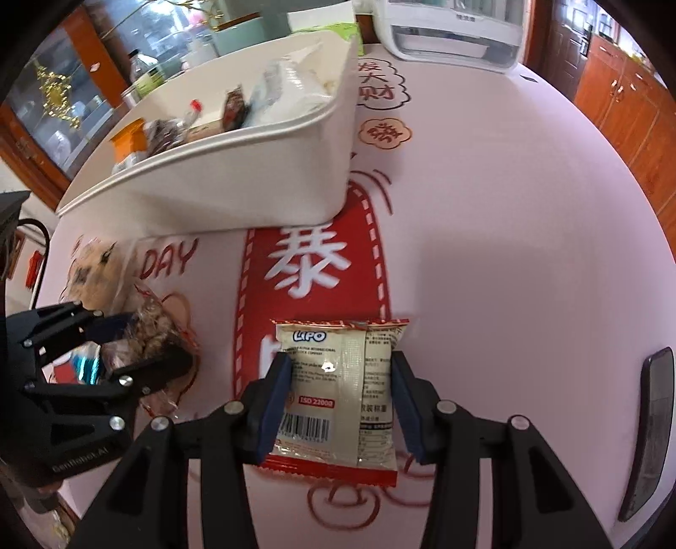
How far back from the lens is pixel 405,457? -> Estimated at 11.1 cm.
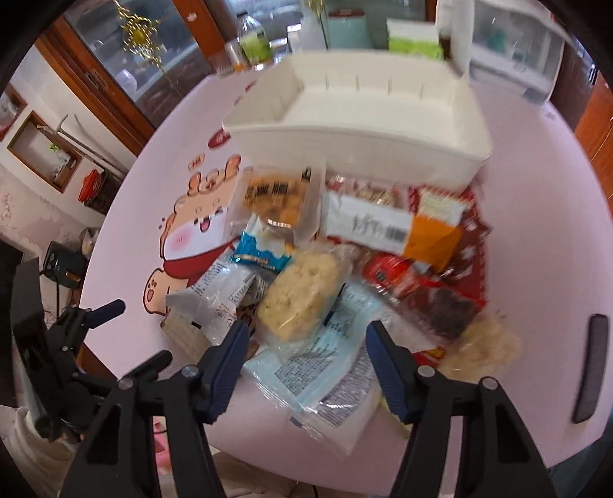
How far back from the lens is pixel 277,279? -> Estimated at 21.3 cm.
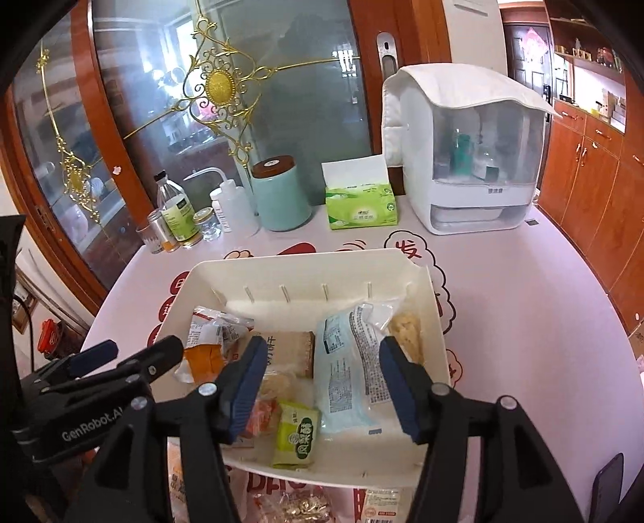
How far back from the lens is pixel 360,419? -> Estimated at 19.5 cm.
